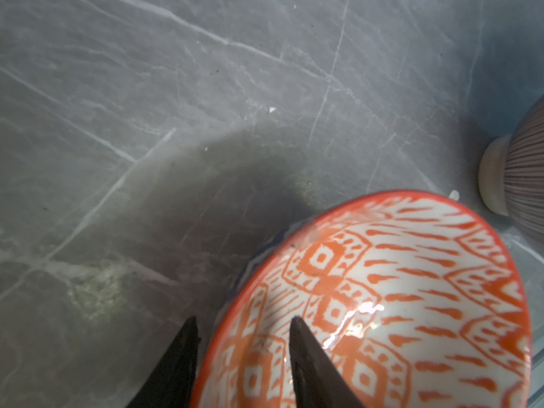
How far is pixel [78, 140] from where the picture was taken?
8.1 centimeters.
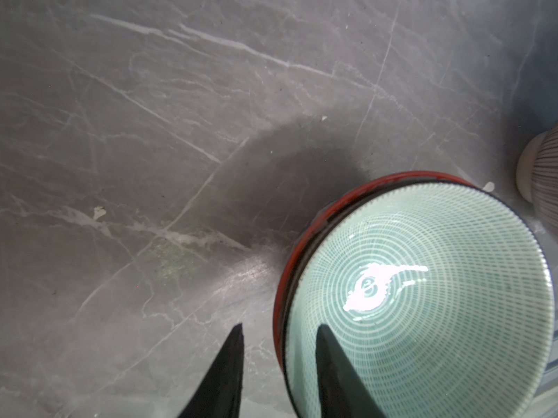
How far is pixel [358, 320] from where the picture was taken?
13.3 centimeters.
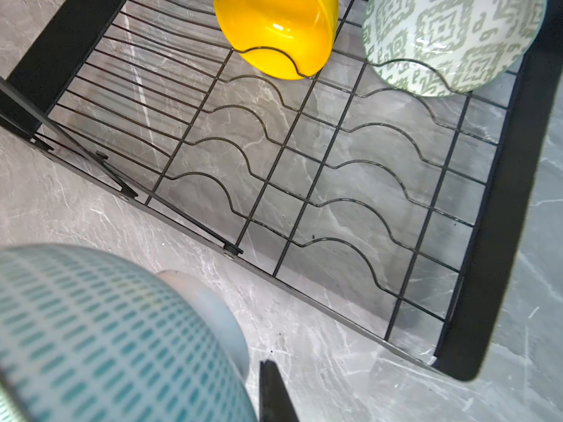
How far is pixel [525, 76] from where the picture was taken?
28.5 centimeters.
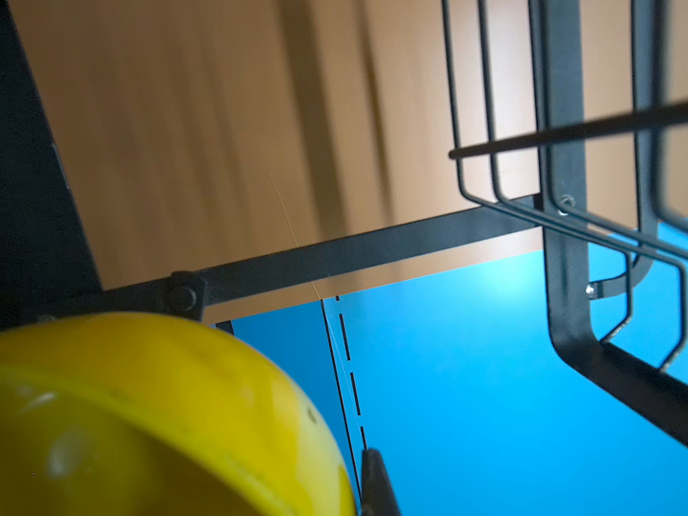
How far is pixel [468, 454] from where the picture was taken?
29.6 centimeters.
